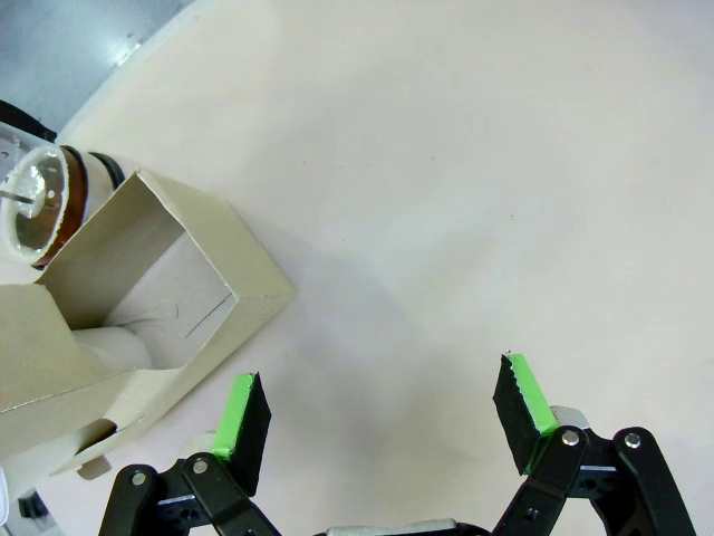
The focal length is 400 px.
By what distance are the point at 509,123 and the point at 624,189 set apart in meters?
0.09

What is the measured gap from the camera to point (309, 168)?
0.826 ft

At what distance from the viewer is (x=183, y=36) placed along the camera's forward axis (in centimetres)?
27.4

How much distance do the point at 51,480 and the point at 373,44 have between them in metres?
0.48

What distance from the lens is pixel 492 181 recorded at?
23.3 cm

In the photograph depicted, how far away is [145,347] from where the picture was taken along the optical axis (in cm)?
26.6

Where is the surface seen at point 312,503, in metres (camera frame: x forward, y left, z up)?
(0.242, 0.030, -0.154)

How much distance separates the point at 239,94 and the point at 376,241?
0.15 meters

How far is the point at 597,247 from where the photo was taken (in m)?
0.22

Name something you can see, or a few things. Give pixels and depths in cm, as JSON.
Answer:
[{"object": "open brown cardboard box", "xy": [146, 290], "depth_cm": 26.7}, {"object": "round jug", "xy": [40, 201], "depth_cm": 18.7}]

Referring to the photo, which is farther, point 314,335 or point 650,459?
point 314,335

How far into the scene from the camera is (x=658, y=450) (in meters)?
0.08

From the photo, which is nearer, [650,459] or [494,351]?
[650,459]

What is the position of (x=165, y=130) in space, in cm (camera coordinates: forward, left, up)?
(27.1, 14.5, 10.9)

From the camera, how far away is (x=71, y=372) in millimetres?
145

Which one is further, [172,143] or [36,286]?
[172,143]

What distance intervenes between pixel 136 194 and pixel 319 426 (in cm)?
17.4

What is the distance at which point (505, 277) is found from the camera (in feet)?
0.75
